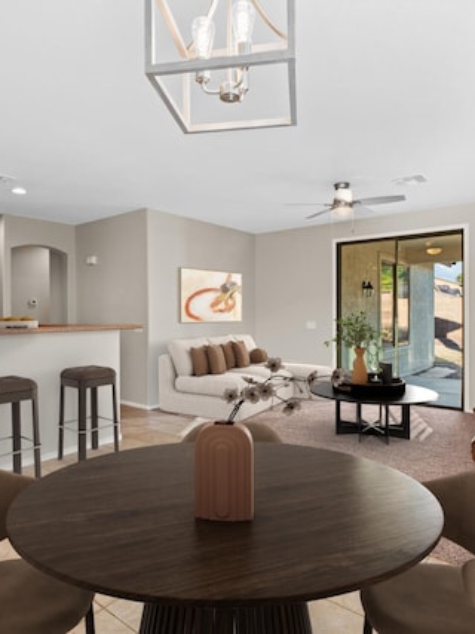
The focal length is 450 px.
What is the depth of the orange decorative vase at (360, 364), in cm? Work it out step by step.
Edge pixels: (359, 345), (359, 384)
Real size: about 37.8 cm
Size in the image = 384 - 345 = 39 px
Distance = focal length * real size / size in the image = 450 * 37.8 / 39 = 436.2 cm
